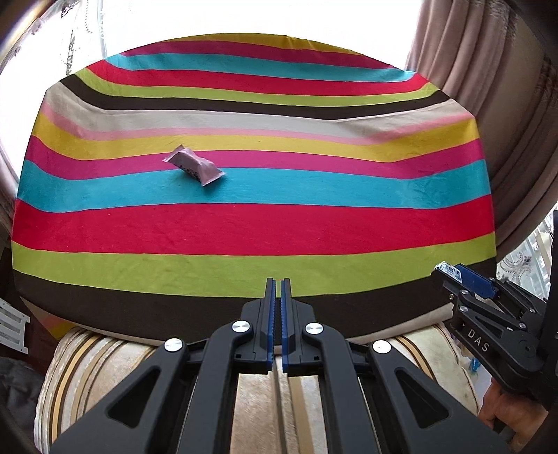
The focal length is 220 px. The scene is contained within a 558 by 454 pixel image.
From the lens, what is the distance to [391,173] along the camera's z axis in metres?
0.335

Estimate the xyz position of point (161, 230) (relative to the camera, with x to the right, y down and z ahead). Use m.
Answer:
(-0.134, -0.002, 0.216)

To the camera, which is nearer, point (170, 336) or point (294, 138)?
point (170, 336)

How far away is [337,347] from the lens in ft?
0.219

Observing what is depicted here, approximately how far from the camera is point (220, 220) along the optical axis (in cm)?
23.4

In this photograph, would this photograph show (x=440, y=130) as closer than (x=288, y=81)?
Yes

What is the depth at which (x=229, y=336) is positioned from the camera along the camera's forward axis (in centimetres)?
7.1

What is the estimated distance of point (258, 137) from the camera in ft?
1.107

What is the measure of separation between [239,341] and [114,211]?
0.860ft

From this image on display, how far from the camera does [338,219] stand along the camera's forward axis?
25.8 cm

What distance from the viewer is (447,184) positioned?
302 mm

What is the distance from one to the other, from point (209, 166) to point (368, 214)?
8.51 inches

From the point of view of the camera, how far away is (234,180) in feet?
0.892

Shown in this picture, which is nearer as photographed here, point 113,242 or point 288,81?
point 113,242

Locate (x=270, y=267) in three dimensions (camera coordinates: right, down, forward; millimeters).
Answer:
(-10, 35, 210)

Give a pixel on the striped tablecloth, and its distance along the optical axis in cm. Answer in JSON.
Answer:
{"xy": [265, 231], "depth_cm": 23.4}

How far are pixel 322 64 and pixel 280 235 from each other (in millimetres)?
512

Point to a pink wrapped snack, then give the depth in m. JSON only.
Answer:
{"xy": [194, 167], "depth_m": 0.251}

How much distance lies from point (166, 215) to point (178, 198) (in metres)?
0.028

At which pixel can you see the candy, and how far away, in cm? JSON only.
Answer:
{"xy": [450, 271], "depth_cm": 15.8}
